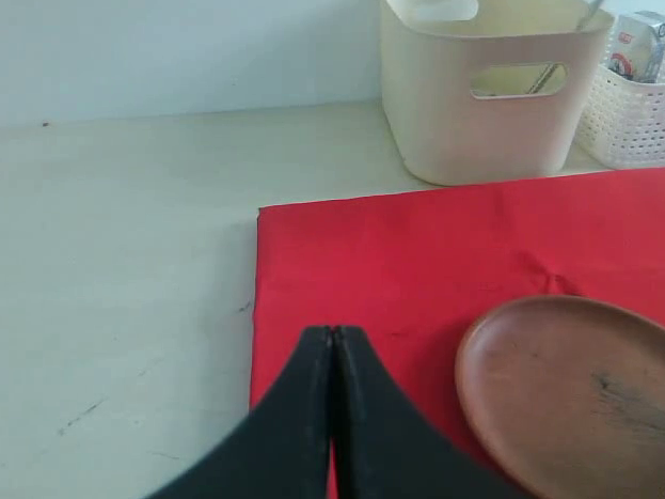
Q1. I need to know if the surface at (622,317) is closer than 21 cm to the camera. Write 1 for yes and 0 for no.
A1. 0

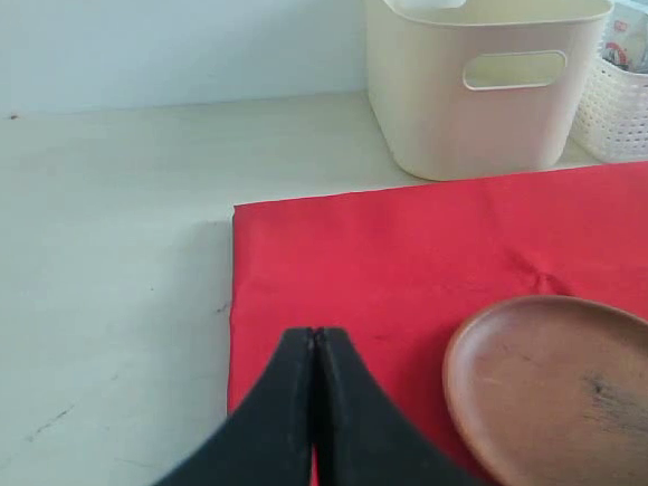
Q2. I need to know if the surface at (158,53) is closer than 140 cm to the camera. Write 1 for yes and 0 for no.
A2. 1

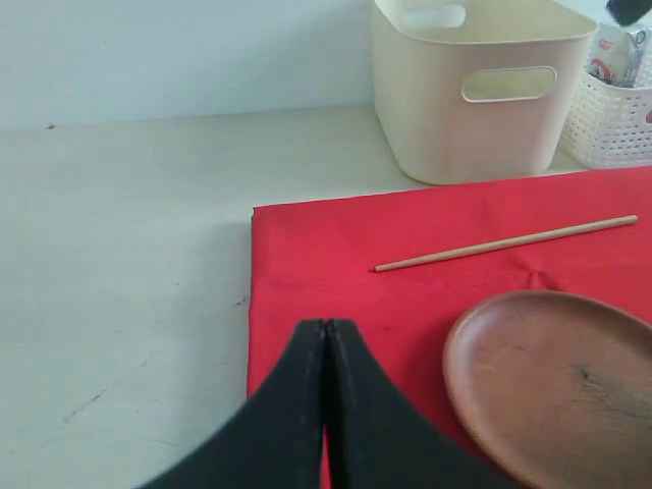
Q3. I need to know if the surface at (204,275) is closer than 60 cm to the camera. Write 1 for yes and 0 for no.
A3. 1

